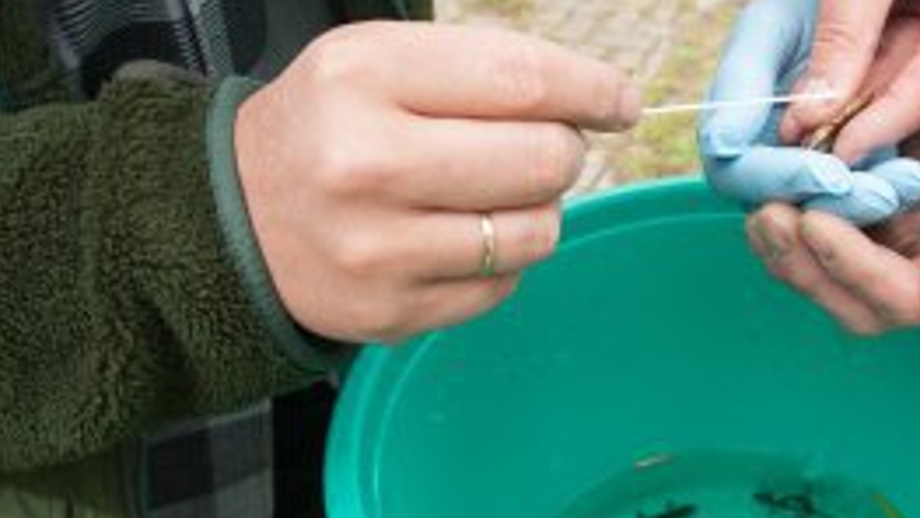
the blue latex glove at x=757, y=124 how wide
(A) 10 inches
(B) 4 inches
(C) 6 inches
B
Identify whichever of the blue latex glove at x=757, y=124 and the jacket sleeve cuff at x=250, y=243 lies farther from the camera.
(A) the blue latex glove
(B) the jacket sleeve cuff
A
